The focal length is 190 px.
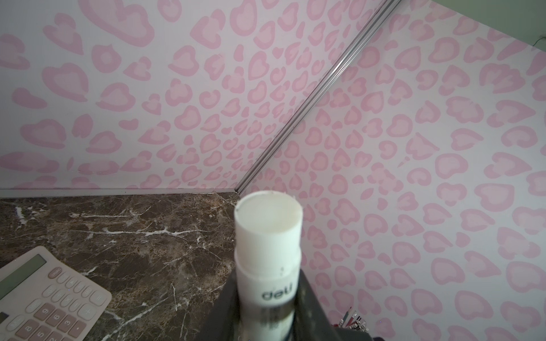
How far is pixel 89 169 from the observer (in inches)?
17.76

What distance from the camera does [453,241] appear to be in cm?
53.9

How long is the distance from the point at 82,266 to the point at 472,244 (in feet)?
3.027

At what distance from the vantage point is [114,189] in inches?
20.16

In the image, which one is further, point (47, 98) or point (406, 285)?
point (406, 285)

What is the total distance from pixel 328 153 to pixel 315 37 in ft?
1.203

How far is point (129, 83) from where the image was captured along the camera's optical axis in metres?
0.385

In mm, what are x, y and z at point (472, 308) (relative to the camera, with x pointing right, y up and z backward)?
(552, -344, -508)

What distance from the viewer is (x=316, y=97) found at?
2.462 ft

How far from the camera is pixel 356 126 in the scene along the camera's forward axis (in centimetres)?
68.9

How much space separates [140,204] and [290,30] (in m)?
0.603

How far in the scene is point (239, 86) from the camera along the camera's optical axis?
1.786ft

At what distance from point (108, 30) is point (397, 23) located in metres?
0.809

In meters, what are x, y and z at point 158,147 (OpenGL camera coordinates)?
(-0.291, 0.058, -0.521)

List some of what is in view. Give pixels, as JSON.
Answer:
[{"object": "white glue stick", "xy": [269, 236]}]

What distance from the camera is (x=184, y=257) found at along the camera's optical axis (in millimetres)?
505

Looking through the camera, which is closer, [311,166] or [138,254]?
[138,254]
